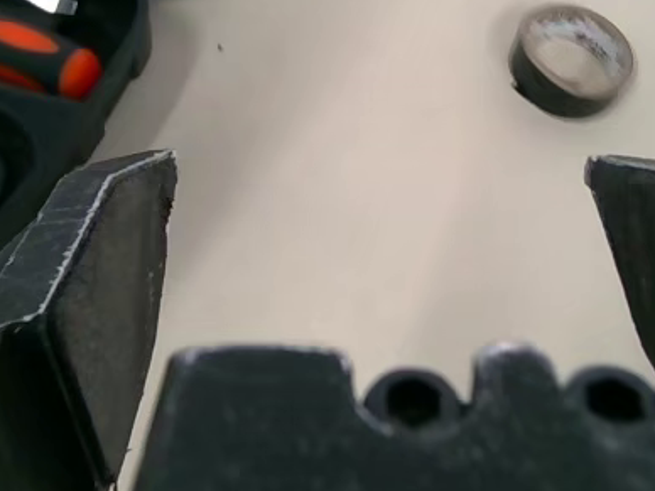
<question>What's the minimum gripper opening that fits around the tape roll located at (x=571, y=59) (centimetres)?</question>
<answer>5.0 centimetres</answer>
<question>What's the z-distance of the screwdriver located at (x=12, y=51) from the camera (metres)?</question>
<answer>0.254 metres</answer>
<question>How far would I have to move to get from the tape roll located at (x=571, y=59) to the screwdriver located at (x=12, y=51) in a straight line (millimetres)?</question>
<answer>227 millimetres</answer>
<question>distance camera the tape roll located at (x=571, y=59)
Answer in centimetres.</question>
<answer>28.9 centimetres</answer>
